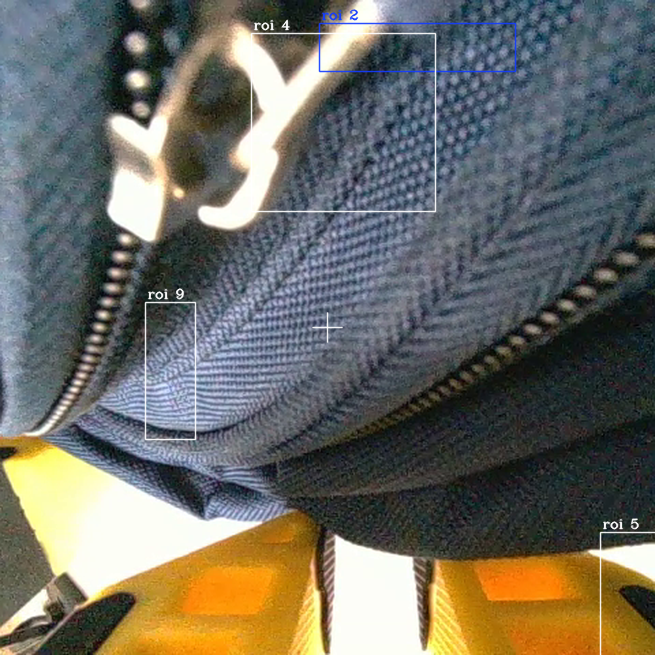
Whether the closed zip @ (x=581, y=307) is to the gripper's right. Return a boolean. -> true
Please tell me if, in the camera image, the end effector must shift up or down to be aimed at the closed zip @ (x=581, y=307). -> up
